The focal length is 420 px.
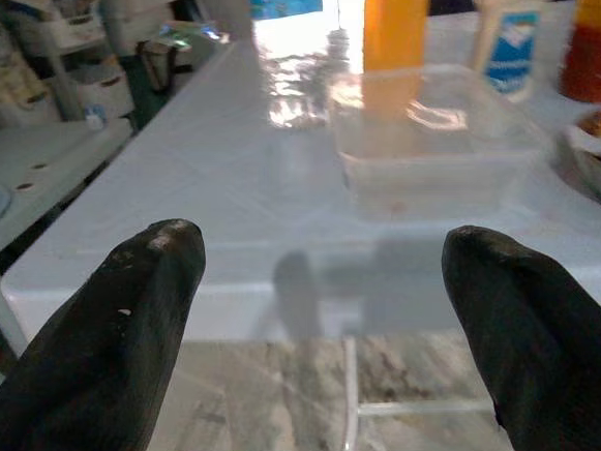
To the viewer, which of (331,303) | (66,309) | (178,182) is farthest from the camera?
(178,182)

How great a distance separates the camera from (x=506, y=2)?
32.8cm

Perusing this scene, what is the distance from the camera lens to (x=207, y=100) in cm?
49.1

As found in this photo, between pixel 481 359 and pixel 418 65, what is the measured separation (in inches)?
12.41

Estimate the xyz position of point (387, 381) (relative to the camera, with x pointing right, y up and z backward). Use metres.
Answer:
(0.190, -0.340, -0.917)

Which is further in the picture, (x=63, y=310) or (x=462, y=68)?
(x=462, y=68)

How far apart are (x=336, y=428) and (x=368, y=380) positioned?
0.13 meters

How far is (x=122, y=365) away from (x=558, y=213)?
24.9cm

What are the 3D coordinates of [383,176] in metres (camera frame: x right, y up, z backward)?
(0.042, 0.025, -0.214)

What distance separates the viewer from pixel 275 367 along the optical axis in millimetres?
981

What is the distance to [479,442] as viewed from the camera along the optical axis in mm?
812

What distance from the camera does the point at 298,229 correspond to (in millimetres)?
247

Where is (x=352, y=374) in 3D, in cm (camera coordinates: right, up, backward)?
(9.1, -26.4, -74.0)

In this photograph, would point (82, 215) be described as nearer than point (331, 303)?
No

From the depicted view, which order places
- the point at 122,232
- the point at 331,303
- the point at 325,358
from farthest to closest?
the point at 325,358 > the point at 122,232 > the point at 331,303

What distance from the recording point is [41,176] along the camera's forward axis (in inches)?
38.33

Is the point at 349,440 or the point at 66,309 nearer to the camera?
the point at 66,309

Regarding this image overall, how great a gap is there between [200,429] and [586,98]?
0.88 meters

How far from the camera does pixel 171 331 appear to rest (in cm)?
8.2

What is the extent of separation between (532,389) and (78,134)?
132.5 centimetres

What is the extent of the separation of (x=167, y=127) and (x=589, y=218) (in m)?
0.37

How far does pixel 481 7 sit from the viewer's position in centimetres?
33.8

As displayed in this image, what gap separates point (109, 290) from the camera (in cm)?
6.6
